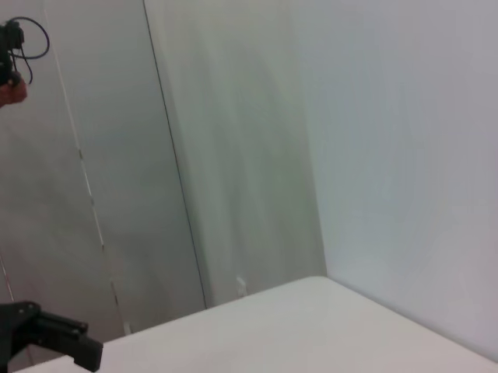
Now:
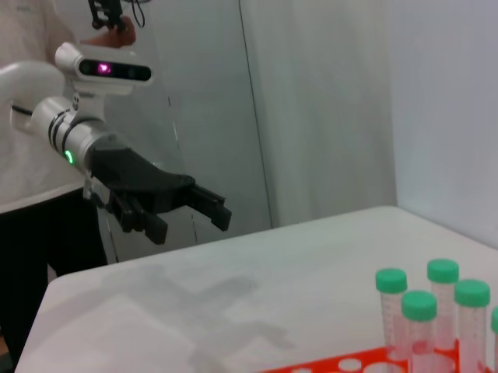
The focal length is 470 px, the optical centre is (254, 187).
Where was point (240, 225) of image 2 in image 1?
[166, 292]
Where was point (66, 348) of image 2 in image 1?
out of view
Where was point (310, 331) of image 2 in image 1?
out of view
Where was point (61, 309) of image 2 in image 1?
out of view
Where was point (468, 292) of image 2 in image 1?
out of view
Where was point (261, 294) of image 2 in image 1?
out of view
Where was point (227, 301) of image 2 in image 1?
out of view
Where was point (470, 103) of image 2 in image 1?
[402, 169]
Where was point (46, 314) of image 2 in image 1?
out of view
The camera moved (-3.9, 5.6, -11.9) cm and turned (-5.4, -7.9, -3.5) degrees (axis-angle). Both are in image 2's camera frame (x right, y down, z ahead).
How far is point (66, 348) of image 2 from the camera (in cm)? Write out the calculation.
Match in image 1: out of view, so can't triangulate
Depth by eye: about 52.9 cm
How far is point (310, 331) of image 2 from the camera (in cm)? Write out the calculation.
Match in image 1: out of view, so can't triangulate
Depth by eye: about 51.1 cm
